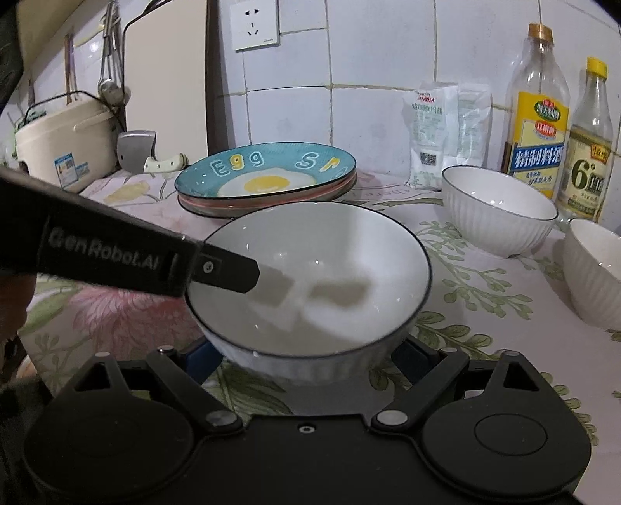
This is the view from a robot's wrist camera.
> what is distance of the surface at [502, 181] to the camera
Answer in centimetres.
about 25 centimetres
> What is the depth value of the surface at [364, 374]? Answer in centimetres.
about 15 centimetres
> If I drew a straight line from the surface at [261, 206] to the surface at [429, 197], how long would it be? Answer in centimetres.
about 21 centimetres
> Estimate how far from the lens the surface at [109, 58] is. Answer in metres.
about 0.42 metres
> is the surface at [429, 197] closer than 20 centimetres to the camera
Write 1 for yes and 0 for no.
0
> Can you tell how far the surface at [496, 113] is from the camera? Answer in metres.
about 0.28 metres
